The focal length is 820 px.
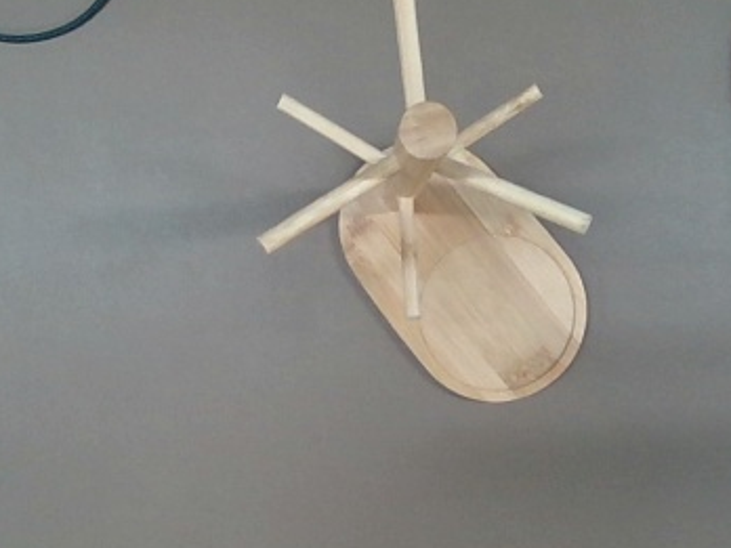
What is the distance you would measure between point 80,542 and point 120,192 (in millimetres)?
279

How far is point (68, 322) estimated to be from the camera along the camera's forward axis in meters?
0.630

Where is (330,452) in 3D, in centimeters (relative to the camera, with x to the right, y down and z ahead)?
(-2.8, 14.1, 63.3)

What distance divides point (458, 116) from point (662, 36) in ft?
0.547

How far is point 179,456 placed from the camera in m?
0.631

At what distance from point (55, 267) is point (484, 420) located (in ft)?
1.165

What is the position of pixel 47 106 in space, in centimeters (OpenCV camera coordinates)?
(-24.5, -12.9, 63.1)

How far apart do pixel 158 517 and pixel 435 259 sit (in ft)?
0.977

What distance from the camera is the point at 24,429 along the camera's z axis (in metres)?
0.629

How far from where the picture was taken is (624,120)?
2.086ft

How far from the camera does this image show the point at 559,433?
0.635 m

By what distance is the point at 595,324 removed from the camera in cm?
63.5

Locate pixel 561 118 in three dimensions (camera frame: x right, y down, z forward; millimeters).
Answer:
(150, -118, 636)

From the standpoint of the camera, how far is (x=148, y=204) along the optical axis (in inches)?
24.88

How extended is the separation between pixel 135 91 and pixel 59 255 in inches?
5.49

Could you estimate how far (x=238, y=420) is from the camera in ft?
2.073

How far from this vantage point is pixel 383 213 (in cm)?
62.4

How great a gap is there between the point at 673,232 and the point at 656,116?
90 millimetres
